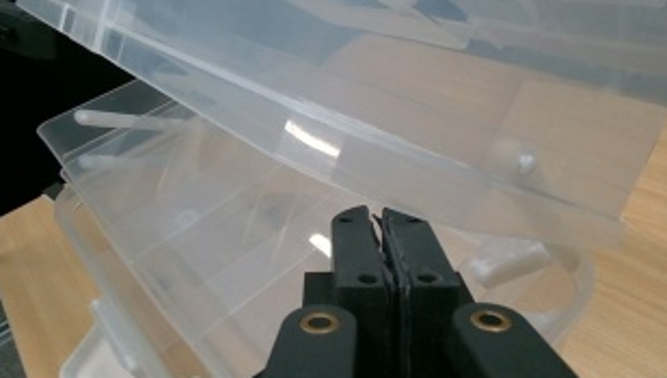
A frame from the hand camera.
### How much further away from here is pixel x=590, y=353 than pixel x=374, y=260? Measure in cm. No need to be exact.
20

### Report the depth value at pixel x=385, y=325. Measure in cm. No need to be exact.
8

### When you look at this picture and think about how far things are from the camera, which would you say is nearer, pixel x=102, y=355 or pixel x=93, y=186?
pixel x=102, y=355

